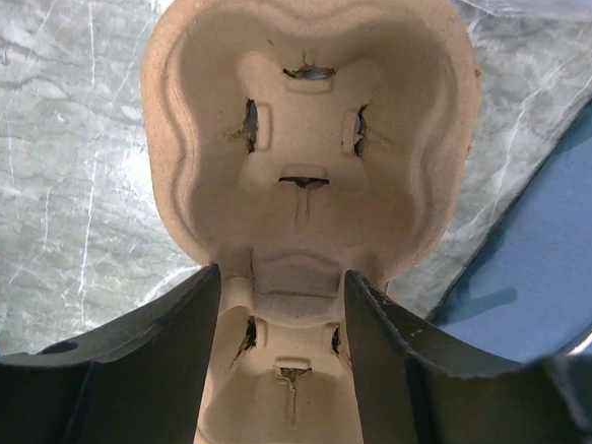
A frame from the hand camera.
Input: Using depth, how far is the spot at pixel 395,60 from the spot at pixel 248,371, in m?
Output: roughly 0.167 m
Input: I'm trying to tell which is farther from the camera, the spot at pixel 197,436 or the spot at pixel 137,278.
Output: The spot at pixel 137,278, it's more distant.
Input: Measure the spot at pixel 392,306 to the spot at pixel 137,278, straight line. In m, please.
Output: It comes to 0.174 m.
Input: Please report the distance between the lens and the spot at pixel 392,306. In m, please.
Output: It's roughly 0.103 m from the lens.
Input: How far does the camera sit from the spot at pixel 358,423, in m?
Output: 0.199 m or so.
Input: how far apart the spot at pixel 197,436 and the spot at pixel 358,423
In m, please.
Output: Close to 0.080 m.
